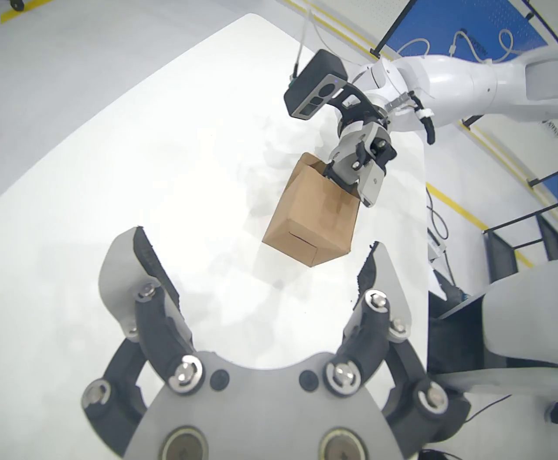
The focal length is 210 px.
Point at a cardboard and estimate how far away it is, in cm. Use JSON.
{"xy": [312, 222], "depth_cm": 22.4}
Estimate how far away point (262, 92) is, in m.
0.395
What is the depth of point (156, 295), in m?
0.075
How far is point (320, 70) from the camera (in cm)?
19.7
